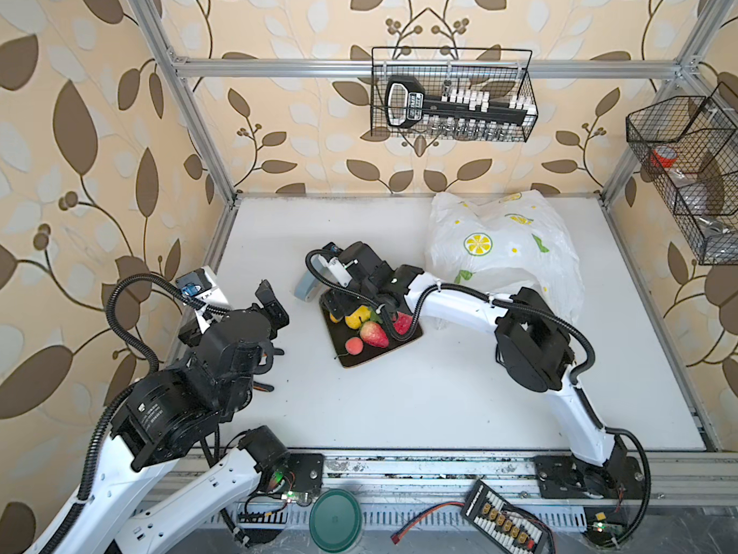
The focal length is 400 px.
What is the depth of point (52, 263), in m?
0.636
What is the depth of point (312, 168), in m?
1.185
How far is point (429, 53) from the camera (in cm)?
92.6
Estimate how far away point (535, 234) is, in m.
0.933
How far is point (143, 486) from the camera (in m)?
0.403
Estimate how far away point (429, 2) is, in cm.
83.7
